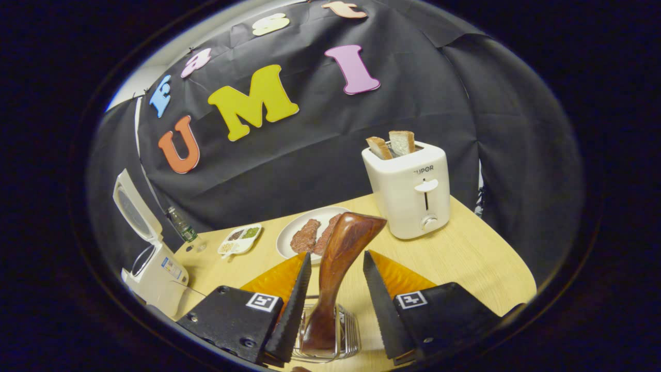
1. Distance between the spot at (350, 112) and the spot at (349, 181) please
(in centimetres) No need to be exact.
about 33 centimetres
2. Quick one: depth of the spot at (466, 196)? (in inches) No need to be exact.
about 26 inches
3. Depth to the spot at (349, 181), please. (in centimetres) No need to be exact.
about 72 centimetres
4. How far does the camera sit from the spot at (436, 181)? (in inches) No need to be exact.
about 8 inches
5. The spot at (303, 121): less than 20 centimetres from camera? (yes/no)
no
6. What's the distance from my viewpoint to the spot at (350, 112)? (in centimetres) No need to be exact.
about 60 centimetres
